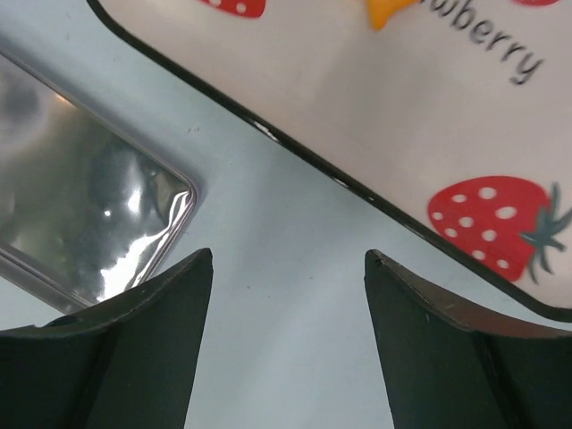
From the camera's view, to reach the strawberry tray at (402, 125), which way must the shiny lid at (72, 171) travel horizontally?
right
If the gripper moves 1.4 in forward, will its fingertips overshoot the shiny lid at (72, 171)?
no
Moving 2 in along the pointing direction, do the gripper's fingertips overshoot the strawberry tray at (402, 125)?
no
